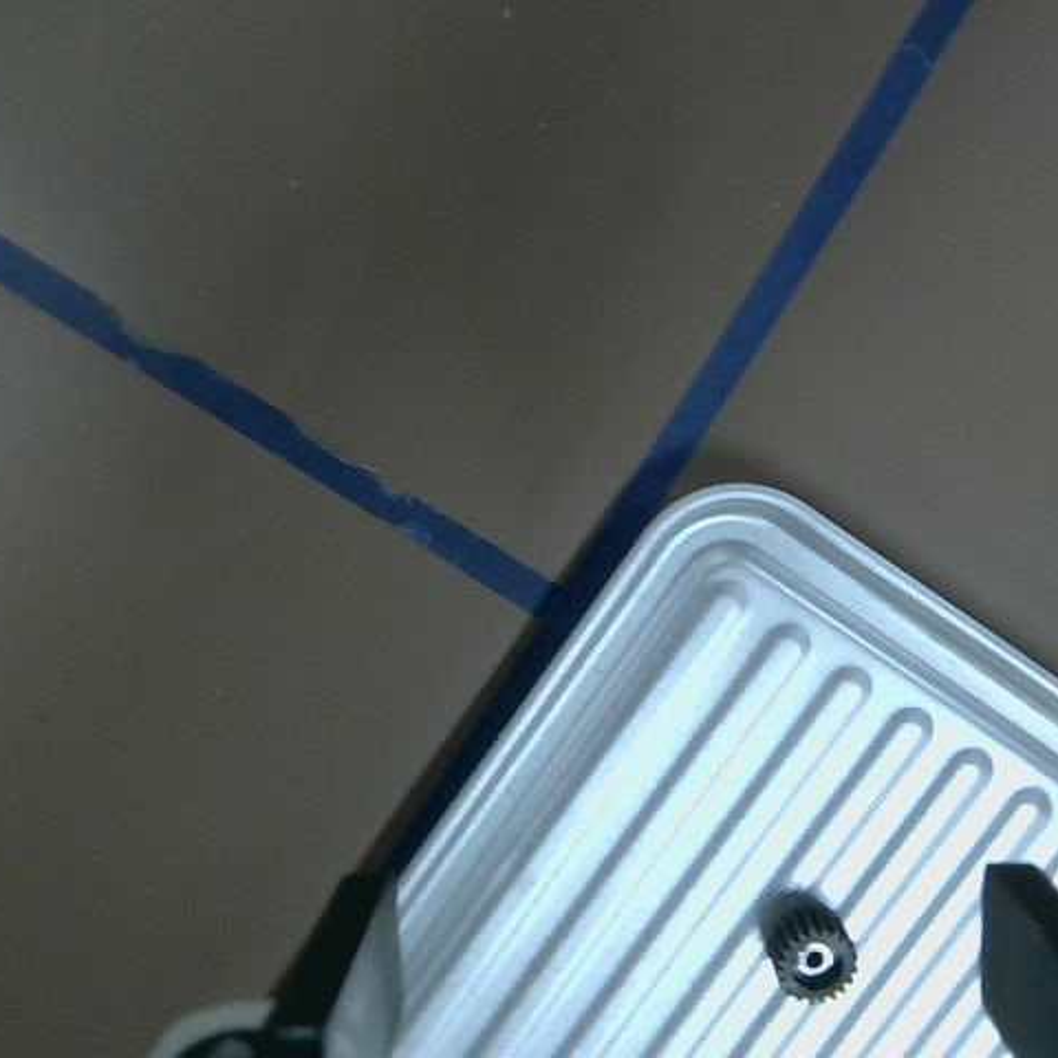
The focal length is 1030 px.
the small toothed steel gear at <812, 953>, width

2.0 centimeters.

